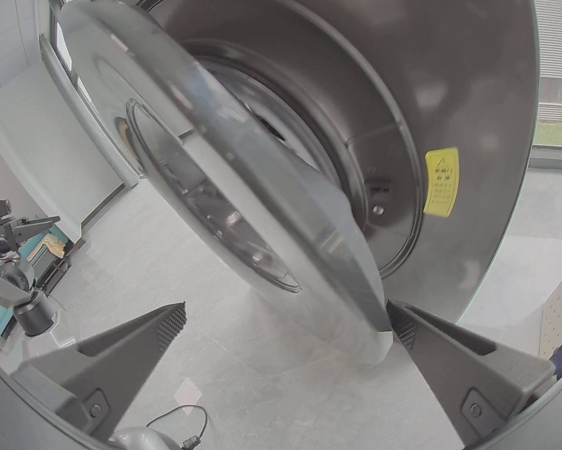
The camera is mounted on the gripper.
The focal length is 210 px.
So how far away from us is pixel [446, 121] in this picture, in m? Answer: Estimated at 0.086 m.
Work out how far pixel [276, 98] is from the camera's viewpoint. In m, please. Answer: The camera is 0.140 m from pixel [276, 98].
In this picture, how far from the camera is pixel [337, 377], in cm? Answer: Around 44.7 cm.
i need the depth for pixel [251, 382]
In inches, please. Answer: I'd estimate 20.2 in.
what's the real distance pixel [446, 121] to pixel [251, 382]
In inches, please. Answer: Best guess: 26.0 in.
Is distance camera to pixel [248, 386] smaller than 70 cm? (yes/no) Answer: Yes.
